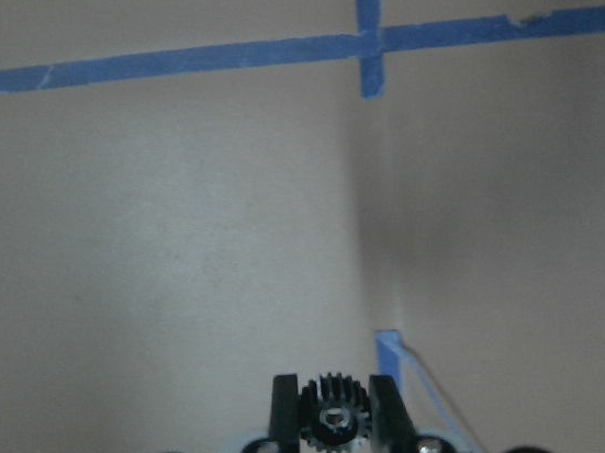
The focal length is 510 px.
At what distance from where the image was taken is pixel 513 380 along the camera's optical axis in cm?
23.0

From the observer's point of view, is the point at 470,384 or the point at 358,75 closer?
the point at 358,75

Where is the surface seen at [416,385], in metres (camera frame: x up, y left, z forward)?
(-0.073, -0.052, 0.234)

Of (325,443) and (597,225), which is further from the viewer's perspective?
(597,225)

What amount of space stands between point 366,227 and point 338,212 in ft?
0.045

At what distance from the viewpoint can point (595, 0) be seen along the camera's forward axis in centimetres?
20.1

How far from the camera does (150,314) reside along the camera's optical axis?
0.777 feet

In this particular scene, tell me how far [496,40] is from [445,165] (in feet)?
0.175

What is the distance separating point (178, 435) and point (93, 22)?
19.3 centimetres

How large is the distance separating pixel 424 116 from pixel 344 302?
8.7 centimetres

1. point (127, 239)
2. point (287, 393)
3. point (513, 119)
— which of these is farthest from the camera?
point (127, 239)

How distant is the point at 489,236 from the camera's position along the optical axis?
0.220 metres

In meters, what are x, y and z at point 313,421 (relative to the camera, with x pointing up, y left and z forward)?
(-0.057, -0.003, 0.149)

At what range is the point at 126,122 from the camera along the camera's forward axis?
22.2 centimetres

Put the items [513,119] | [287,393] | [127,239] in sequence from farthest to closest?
[127,239] → [513,119] → [287,393]

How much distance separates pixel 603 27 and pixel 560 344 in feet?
0.437

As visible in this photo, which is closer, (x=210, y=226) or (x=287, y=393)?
(x=287, y=393)

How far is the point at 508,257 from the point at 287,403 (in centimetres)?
12.9

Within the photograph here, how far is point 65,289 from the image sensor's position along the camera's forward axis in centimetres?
23.8

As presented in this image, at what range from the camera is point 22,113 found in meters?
0.224

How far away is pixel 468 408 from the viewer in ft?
0.768

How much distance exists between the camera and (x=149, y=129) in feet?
0.727

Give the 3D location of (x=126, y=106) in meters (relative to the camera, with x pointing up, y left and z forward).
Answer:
(0.052, 0.076, 0.221)
